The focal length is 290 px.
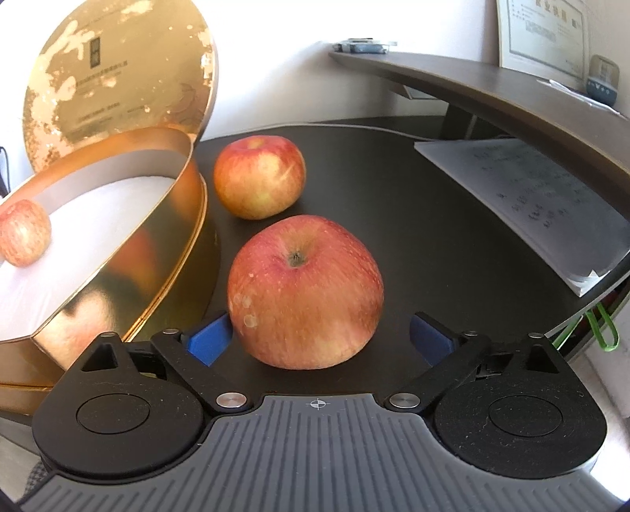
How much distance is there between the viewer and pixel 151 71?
28.5 centimetres

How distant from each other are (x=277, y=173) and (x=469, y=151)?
11.67 inches

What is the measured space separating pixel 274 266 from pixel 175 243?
82 mm

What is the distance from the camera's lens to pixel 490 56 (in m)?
0.45

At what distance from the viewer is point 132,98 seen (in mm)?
294

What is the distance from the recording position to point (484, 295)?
0.622ft

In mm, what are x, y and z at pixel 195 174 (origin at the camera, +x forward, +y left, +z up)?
(198, 93, 56)

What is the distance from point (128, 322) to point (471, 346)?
5.99 inches

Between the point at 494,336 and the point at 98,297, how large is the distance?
0.747 feet

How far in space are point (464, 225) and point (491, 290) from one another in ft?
0.26

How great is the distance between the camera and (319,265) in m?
0.11

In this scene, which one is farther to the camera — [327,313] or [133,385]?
[327,313]

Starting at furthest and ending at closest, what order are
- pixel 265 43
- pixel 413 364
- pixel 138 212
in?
pixel 265 43 → pixel 138 212 → pixel 413 364

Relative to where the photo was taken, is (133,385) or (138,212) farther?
(138,212)

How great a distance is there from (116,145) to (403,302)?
1.246 ft

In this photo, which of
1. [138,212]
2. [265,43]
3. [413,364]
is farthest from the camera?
[265,43]

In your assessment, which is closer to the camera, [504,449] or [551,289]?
[504,449]

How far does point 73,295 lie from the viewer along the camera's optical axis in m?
0.09

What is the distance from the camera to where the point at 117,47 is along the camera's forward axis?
0.26 meters

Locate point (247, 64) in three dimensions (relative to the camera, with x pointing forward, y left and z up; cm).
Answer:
(39.6, 12.1, 30.3)

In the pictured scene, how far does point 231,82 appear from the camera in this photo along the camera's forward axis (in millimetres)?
410

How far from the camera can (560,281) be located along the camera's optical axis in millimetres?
189

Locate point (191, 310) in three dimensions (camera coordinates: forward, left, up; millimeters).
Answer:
(172, 84, -39)
